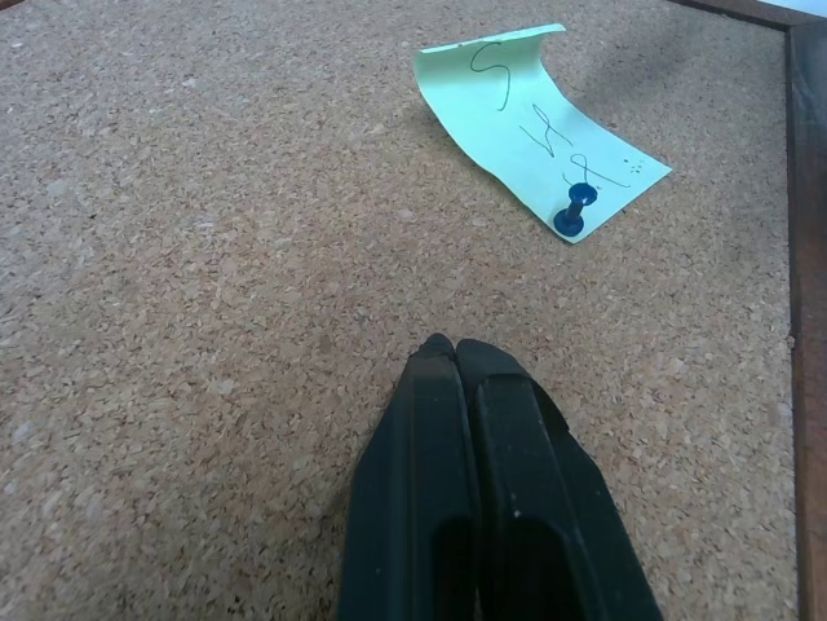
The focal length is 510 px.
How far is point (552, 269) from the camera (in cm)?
12.4
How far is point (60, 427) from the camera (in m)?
0.092
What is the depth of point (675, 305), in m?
0.121
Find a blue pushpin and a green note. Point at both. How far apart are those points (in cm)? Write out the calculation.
Blue pushpin: pixel (582, 193), depth ≈ 12.7 cm
Green note: pixel (486, 87), depth ≈ 16.1 cm
Difference across the image ≈ 4.6 cm
Depth difference = 16.1 - 12.7 = 3.4 cm
Total distance = sqrt(difference across the image^2 + depth difference^2) = sqrt(4.6^2 + 3.4^2) = 5.7 cm
